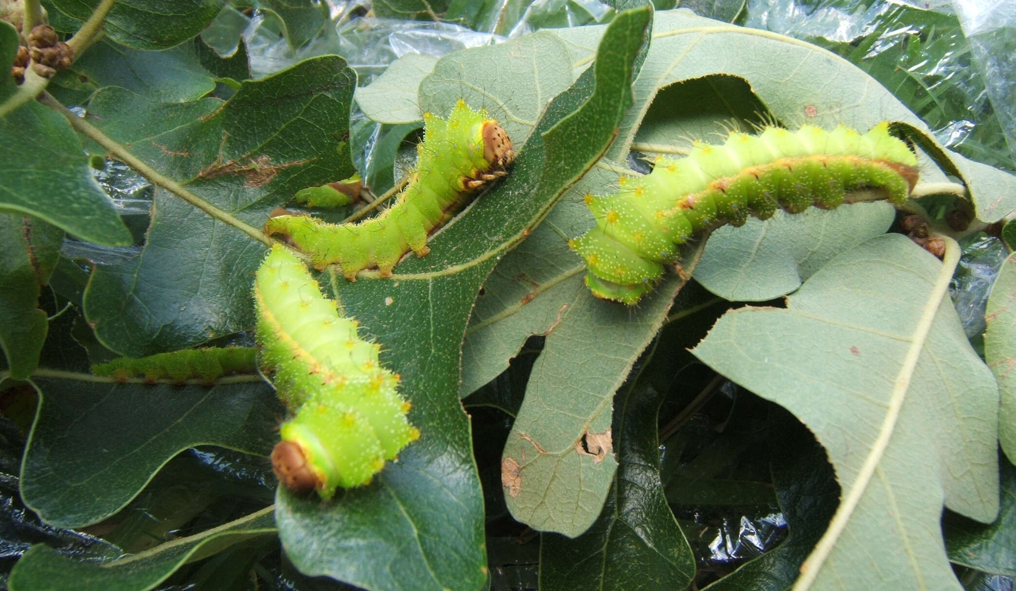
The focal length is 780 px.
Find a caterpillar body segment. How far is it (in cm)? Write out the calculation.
Location: (731, 196)
Endpoints: (572, 248), (901, 141)
Span in the image = sqrt((901 - 572)^2 + (248 - 141)^2) = 346 px
Physical span ≈ 5.0 cm
Distance = focal length * physical span / span in the image = 780 * 5.0 / 346 = 11.3 cm
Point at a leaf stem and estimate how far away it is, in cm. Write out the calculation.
Location: (151, 171)
Endpoints: (39, 97), (270, 244)
Span in the image = sqrt((270 - 39)^2 + (244 - 97)^2) = 274 px
Physical span ≈ 4.2 cm
Distance = focal length * physical span / span in the image = 780 * 4.2 / 274 = 12.0 cm
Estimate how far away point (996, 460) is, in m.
0.11
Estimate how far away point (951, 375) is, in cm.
10.9
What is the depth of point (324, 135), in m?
0.12
